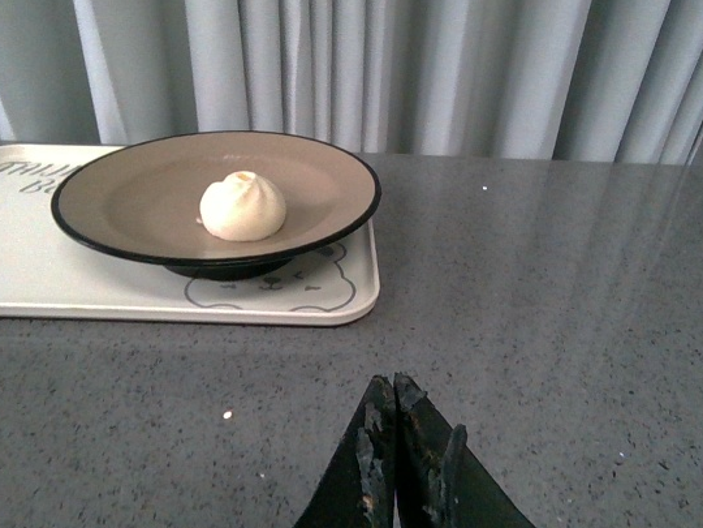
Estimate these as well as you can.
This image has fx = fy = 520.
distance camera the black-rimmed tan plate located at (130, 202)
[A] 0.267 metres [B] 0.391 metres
[B] 0.391 metres
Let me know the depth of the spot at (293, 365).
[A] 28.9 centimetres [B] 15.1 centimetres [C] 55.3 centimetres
[A] 28.9 centimetres
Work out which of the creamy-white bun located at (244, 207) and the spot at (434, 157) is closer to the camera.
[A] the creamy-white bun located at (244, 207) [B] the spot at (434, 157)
[A] the creamy-white bun located at (244, 207)
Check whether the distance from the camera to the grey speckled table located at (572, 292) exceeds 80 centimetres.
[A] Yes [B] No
[B] No
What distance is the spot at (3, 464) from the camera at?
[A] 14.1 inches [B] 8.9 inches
[B] 8.9 inches
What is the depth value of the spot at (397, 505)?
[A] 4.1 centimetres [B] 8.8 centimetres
[B] 8.8 centimetres
